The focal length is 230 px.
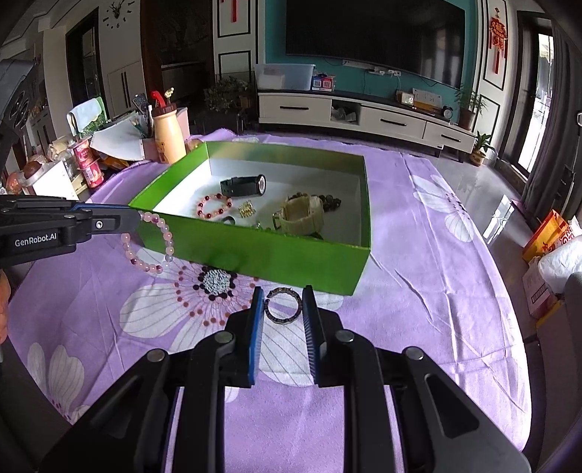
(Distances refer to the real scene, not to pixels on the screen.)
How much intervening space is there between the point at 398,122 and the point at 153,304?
81.22 inches

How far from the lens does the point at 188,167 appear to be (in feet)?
1.122

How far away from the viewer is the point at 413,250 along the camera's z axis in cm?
28.9

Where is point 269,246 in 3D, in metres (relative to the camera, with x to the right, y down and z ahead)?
(-0.020, 0.009, 0.209)

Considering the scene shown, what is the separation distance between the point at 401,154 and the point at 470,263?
1.285 ft

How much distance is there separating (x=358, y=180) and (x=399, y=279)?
179mm

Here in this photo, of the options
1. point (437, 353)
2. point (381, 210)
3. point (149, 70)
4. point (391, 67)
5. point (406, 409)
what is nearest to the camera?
point (406, 409)

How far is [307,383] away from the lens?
17.0cm

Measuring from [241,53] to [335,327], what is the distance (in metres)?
2.360

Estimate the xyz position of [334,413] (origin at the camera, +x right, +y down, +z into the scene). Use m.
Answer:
(0.038, 0.149, 0.149)

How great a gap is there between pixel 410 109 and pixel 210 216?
78.78 inches

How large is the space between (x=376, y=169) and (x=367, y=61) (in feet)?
5.964

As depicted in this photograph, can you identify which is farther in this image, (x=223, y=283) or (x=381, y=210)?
(x=381, y=210)

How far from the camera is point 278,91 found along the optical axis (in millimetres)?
1614

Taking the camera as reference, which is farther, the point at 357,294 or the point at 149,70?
the point at 149,70

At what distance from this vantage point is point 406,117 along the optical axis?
1.582 metres

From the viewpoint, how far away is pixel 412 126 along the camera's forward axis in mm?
1625

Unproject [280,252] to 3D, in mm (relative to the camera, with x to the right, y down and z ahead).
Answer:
(-9, 15, 212)

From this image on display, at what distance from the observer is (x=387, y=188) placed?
0.404 m

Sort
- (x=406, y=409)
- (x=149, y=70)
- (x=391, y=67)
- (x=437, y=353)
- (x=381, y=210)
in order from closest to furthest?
(x=406, y=409), (x=437, y=353), (x=381, y=210), (x=391, y=67), (x=149, y=70)

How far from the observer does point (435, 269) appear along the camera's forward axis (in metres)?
0.263

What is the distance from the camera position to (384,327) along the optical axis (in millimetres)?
208

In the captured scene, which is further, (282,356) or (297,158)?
(297,158)
